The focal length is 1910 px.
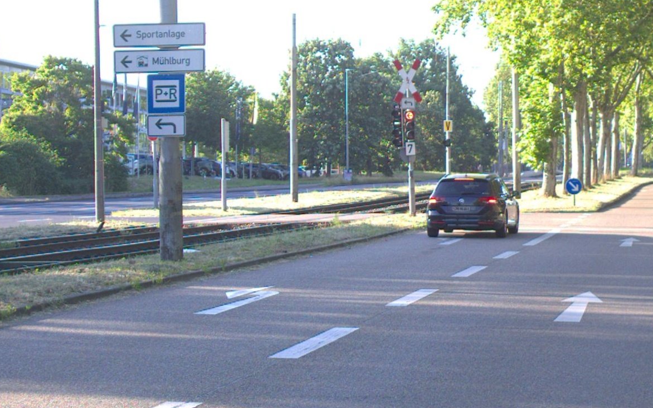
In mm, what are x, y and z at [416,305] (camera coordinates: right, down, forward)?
(992, 1122, 21073)

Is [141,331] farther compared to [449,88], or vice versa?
[449,88]

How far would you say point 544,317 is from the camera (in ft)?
64.3

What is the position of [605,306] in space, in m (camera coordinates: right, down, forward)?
(3.09, 1.14, 21.09)

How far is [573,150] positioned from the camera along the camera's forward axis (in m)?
78.9

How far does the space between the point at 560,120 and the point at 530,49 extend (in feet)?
10.7

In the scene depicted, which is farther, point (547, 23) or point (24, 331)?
point (547, 23)

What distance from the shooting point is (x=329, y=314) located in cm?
1982

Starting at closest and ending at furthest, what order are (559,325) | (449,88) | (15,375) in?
(15,375)
(559,325)
(449,88)

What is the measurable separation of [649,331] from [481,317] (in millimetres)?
2035

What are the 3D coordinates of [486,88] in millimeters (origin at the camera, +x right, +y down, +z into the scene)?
(4501, -3247, 53825)

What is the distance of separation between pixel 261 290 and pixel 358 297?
151cm

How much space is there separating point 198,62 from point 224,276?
381cm

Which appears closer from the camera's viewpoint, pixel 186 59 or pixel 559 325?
pixel 559 325

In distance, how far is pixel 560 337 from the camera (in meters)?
17.4

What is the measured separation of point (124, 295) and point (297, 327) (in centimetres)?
427

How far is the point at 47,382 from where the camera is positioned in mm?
13409

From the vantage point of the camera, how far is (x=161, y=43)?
28.5 meters

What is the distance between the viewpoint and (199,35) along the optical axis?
2835cm

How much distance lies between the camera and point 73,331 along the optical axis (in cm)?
1742

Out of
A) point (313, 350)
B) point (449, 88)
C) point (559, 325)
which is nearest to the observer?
point (313, 350)

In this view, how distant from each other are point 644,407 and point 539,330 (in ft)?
19.3

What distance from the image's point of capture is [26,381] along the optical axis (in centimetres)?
1352
